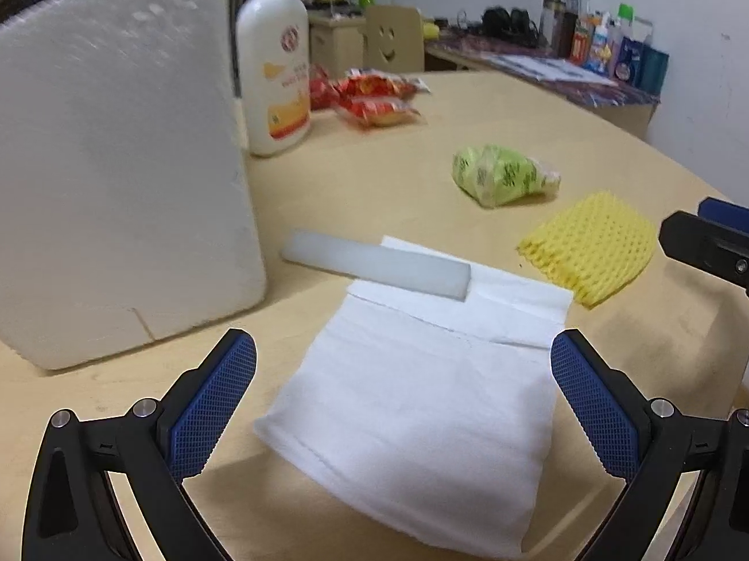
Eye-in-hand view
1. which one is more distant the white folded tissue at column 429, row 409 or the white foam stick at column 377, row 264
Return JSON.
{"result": "white foam stick"}
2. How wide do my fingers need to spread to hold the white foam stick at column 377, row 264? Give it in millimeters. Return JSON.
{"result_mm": 21}
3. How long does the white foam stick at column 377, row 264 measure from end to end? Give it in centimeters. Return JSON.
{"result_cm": 10.6}
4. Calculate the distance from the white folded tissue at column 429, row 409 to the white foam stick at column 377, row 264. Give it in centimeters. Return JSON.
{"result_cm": 8.5}
